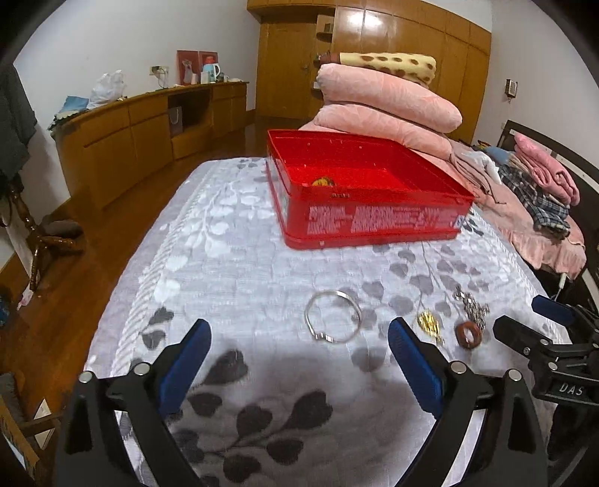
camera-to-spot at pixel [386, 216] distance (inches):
8.5
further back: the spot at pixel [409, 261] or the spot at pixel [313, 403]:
spot at pixel [409, 261]
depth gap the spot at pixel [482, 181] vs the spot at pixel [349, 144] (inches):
11.8
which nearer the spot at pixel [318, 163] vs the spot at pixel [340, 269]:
spot at pixel [340, 269]
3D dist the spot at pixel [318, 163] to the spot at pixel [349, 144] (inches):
2.7
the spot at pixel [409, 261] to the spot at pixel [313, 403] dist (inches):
6.8
